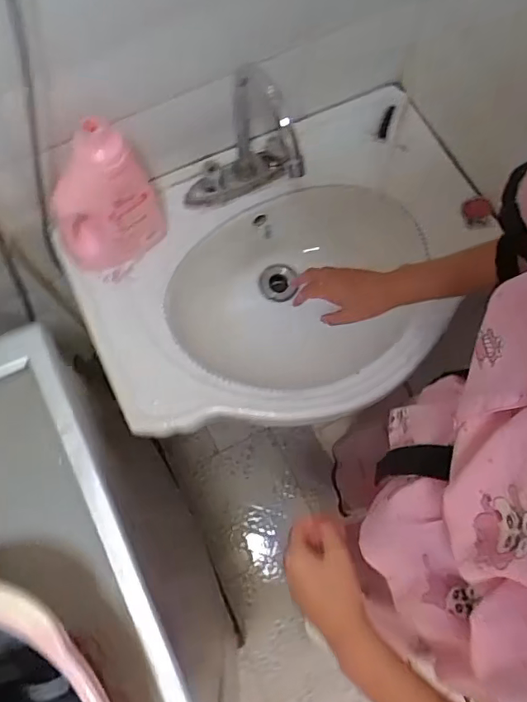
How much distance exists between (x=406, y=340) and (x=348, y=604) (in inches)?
14.65

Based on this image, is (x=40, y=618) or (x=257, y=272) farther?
(x=257, y=272)

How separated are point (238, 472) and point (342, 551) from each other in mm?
979

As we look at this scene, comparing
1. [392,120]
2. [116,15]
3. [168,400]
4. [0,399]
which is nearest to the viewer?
[116,15]

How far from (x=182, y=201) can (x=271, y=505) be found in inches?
37.26

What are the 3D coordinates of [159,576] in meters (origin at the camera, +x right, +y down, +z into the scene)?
(-0.265, 0.576, 1.378)

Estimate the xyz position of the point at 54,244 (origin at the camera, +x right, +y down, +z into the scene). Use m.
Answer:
(-0.306, -0.155, 0.786)

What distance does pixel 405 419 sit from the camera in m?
0.624

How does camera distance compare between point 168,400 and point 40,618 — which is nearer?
point 40,618

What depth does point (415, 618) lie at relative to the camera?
1.772 feet

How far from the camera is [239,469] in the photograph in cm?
147.7

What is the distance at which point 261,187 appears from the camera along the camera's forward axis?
32.27 inches

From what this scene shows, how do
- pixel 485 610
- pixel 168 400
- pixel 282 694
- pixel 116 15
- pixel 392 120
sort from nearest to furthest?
pixel 485 610 < pixel 116 15 < pixel 168 400 < pixel 392 120 < pixel 282 694

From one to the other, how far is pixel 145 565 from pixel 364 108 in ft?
3.808

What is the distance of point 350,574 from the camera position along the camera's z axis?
500 mm

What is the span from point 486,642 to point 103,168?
0.579 meters

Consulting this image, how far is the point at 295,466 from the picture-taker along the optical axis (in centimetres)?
149.6

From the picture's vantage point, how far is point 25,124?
0.618 meters

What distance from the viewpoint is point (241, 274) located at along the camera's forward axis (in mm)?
903

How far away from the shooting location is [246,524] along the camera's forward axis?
1461mm

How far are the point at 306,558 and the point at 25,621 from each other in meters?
0.245

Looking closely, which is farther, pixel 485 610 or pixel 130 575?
pixel 130 575

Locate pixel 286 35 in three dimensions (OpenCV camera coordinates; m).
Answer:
(0.029, -0.405, 0.692)
